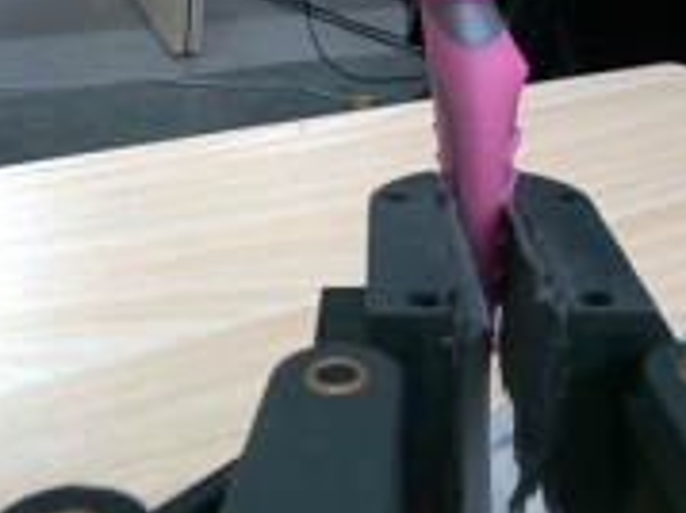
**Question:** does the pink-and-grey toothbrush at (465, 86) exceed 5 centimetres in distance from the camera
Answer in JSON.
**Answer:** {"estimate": true}

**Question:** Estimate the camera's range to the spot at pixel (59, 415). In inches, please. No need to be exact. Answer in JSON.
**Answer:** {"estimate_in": 11}

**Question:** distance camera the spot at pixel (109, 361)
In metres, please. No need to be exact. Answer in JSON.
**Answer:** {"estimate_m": 0.29}

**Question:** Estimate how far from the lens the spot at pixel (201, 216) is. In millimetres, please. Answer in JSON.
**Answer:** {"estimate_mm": 356}

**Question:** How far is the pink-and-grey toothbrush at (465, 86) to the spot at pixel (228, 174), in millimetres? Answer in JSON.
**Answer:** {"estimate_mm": 293}

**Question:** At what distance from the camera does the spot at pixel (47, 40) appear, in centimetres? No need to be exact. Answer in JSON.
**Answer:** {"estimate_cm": 163}

